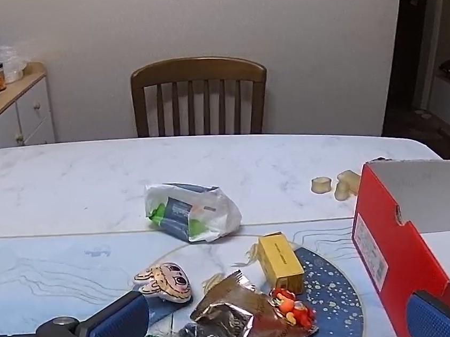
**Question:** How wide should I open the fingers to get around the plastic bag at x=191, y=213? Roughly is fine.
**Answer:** about 71 mm

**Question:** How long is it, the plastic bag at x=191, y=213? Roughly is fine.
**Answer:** about 124 mm

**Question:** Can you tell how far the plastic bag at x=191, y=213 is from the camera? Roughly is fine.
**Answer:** about 477 mm

